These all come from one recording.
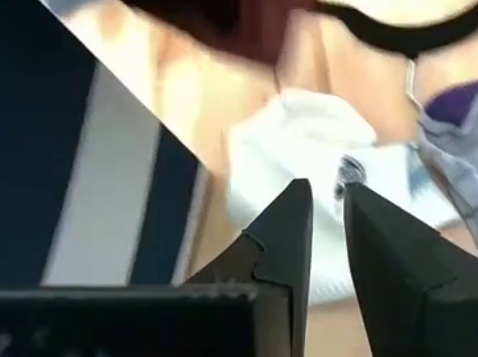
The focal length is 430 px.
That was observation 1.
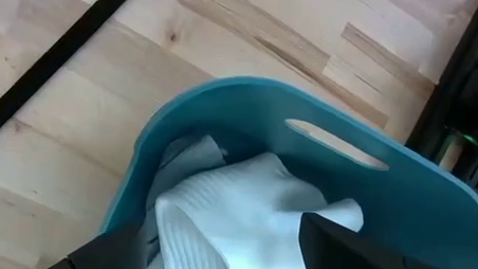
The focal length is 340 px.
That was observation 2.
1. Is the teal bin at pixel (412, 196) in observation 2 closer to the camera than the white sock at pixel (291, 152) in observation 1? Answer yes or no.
Yes
